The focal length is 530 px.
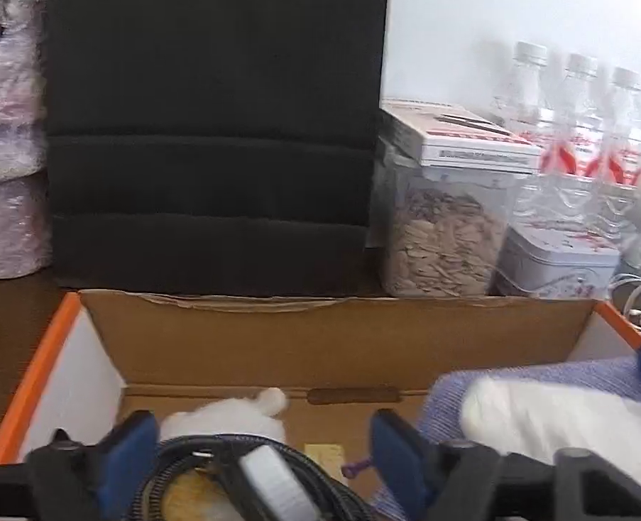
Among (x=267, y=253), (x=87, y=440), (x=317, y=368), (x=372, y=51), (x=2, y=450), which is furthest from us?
(x=267, y=253)

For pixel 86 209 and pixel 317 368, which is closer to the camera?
pixel 317 368

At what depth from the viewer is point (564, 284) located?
1.410ft

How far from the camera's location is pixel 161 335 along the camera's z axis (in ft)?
0.923

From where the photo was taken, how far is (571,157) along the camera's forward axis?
1.553 feet

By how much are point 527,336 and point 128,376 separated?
0.809 ft

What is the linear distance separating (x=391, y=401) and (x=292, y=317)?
0.085 m

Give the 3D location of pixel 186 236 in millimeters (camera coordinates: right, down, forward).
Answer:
(-104, -20, 404)

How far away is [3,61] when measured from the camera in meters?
0.328

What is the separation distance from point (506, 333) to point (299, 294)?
17.7 centimetres

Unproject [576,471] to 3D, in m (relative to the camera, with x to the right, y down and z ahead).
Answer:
(0.047, 0.037, 0.082)

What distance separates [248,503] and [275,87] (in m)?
0.292

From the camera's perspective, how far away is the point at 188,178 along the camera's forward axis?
388 mm

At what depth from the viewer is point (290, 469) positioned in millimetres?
162

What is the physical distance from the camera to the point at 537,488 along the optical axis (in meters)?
0.085

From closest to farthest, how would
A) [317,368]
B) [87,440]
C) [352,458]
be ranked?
[87,440], [352,458], [317,368]

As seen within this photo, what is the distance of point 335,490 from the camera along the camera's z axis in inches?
6.81

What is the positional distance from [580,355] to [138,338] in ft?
0.923

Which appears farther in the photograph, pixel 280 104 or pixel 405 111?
pixel 405 111

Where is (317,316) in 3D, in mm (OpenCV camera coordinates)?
(-1, 31, 288)

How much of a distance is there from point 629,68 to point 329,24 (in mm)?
365

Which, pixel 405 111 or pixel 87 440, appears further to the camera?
pixel 405 111

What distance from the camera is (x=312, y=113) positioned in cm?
37.4
